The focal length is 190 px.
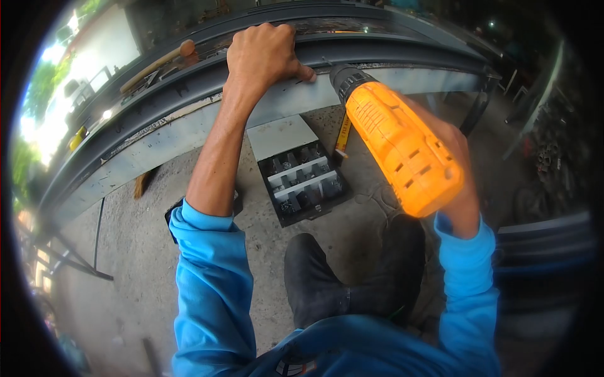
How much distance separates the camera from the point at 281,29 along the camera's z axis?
166 mm

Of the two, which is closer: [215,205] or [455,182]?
[455,182]

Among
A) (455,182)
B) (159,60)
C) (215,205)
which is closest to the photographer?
(455,182)

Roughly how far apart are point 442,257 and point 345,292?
341mm

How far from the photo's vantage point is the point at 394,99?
13.0 cm

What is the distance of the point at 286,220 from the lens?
0.890 metres

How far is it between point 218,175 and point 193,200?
4.9 centimetres

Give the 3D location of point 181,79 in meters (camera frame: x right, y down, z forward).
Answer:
(-0.181, -0.151, 0.200)

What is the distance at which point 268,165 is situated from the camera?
3.515 ft

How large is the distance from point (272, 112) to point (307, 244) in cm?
45.6

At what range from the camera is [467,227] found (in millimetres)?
141

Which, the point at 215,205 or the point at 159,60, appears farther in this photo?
the point at 159,60

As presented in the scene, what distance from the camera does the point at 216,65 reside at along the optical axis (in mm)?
212

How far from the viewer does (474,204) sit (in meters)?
0.132

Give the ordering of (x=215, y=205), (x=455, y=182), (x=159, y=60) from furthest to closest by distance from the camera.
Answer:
1. (x=159, y=60)
2. (x=215, y=205)
3. (x=455, y=182)

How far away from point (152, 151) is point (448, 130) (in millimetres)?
411

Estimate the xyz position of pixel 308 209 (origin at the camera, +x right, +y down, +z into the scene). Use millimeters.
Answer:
(2, 116, 928)

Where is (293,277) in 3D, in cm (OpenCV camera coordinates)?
(-4.7, 28.6, 55.3)

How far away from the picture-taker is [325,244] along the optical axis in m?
0.897

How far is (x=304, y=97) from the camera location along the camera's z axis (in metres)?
0.299

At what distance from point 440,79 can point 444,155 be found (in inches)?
16.63

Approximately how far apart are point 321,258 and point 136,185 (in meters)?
1.595
